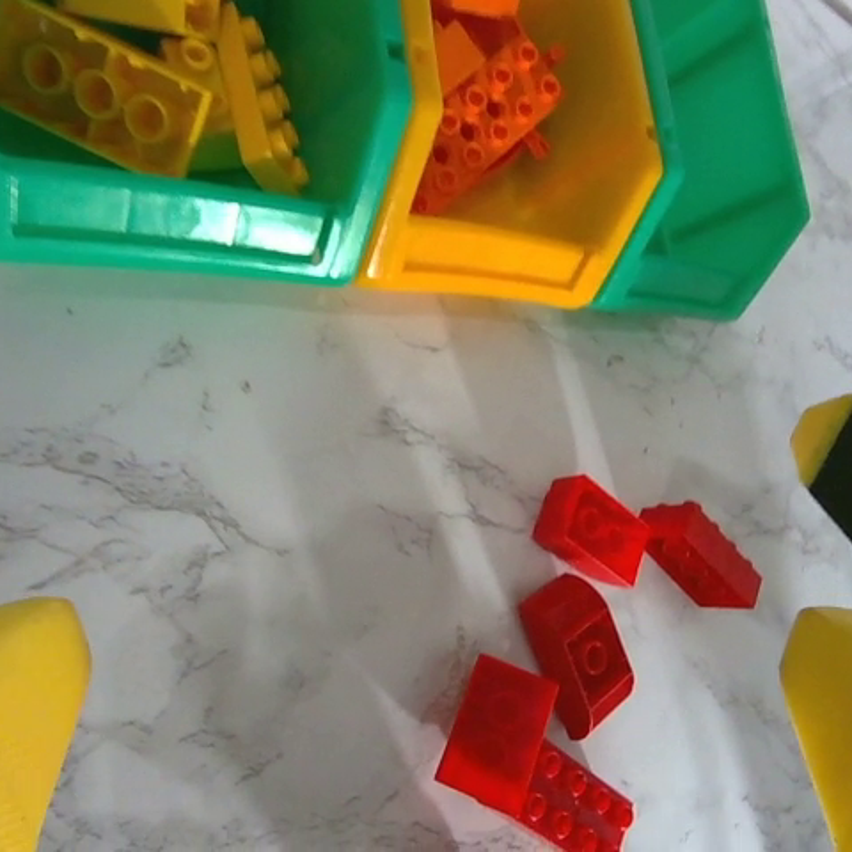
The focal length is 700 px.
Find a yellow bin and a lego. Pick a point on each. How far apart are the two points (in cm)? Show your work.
Yellow bin: at (565, 208), depth ≈ 31.1 cm
Lego: at (565, 616), depth ≈ 28.7 cm
Difference across the image ≈ 17.6 cm
Depth difference = 31.1 - 28.7 = 2.4 cm
Distance = √(difference across the image² + depth difference²) = √(17.6² + 2.4²) = 17.8 cm
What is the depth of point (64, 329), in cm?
21.7
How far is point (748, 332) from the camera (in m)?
0.445
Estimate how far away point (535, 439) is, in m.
0.323
